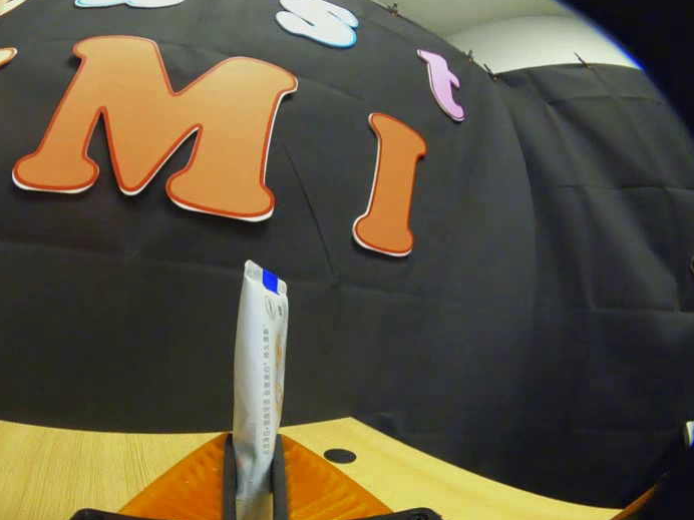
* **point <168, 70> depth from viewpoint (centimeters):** 36.0
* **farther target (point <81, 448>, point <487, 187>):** point <487, 187>
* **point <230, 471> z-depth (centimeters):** 8.7
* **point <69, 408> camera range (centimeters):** 27.7
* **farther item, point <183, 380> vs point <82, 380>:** point <183, 380>
